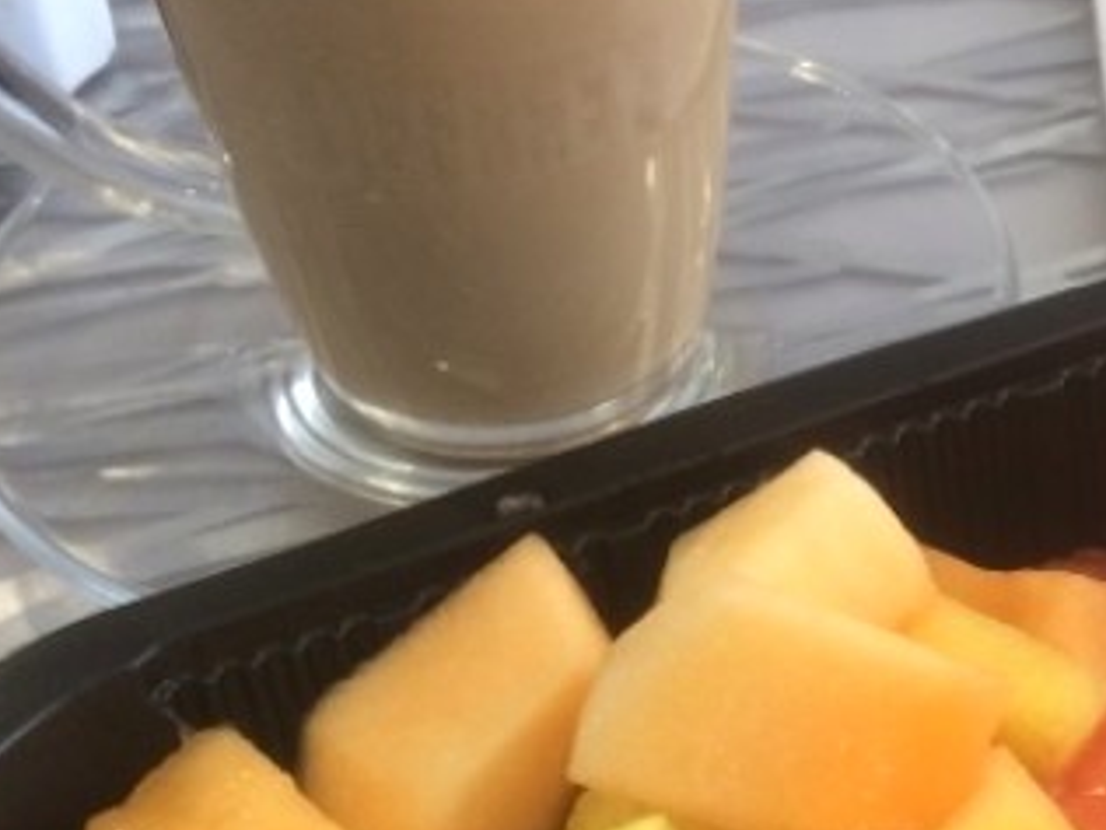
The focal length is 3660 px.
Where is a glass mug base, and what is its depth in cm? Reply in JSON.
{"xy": [446, 450], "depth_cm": 42.7}
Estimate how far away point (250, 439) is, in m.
0.428
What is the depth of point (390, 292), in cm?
40.9
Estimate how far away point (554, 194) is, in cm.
40.2
